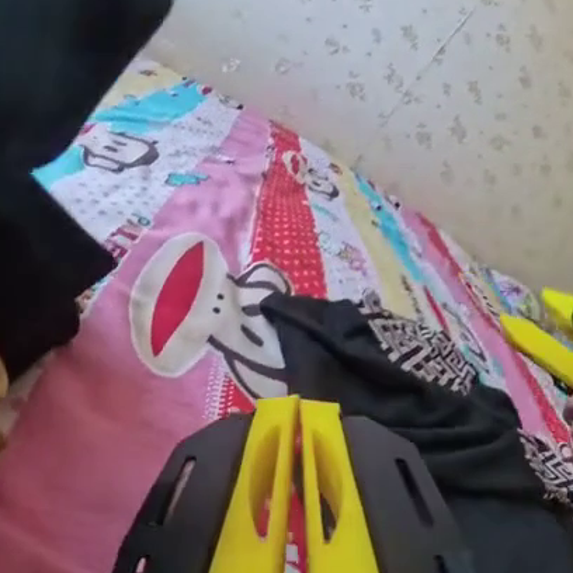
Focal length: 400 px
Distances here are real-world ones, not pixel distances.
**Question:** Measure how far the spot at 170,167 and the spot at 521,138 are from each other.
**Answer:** ~142.1 cm

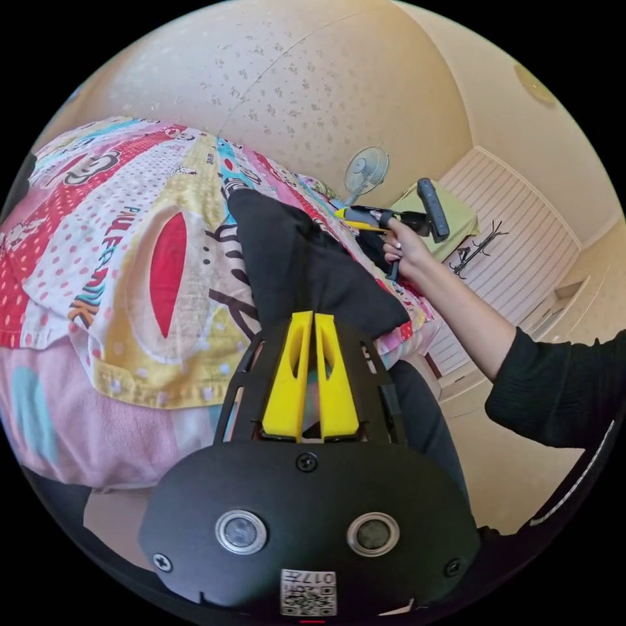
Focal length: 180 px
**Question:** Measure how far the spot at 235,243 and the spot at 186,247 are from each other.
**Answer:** ~7.6 cm

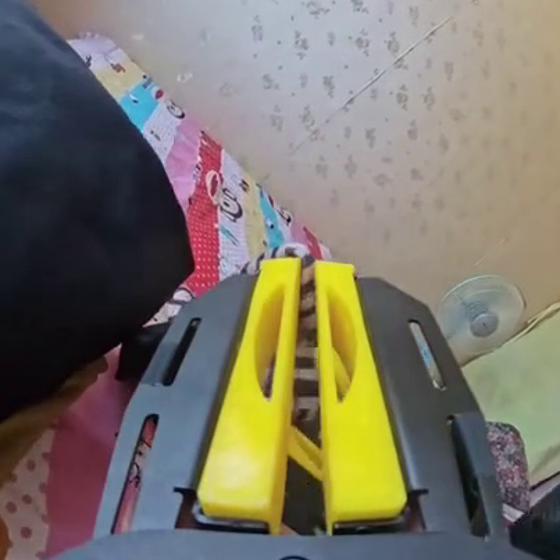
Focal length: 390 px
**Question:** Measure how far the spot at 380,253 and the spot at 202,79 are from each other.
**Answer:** ~121.8 cm

